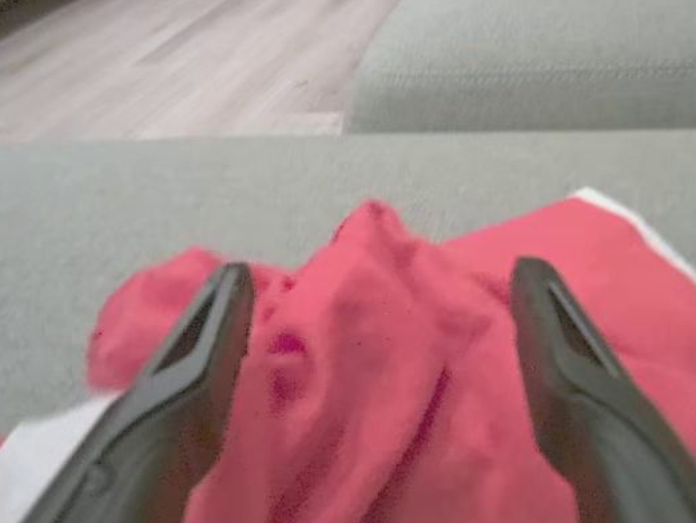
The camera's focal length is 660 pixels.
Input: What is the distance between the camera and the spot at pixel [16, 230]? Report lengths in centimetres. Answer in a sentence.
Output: Relative to the camera, the spot at pixel [16, 230] sits at a depth of 34.7 centimetres.
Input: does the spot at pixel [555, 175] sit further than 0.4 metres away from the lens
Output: no
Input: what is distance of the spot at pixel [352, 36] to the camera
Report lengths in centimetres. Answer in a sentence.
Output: The z-distance from the camera to the spot at pixel [352, 36] is 159.6 centimetres.
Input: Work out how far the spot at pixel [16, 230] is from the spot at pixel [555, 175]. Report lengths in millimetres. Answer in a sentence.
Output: The segment joining the spot at pixel [16, 230] and the spot at pixel [555, 175] has a length of 273 millimetres.
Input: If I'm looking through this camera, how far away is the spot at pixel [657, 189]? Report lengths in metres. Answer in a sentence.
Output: The camera sees the spot at pixel [657, 189] at a depth of 0.266 metres.
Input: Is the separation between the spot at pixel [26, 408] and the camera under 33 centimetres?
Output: yes
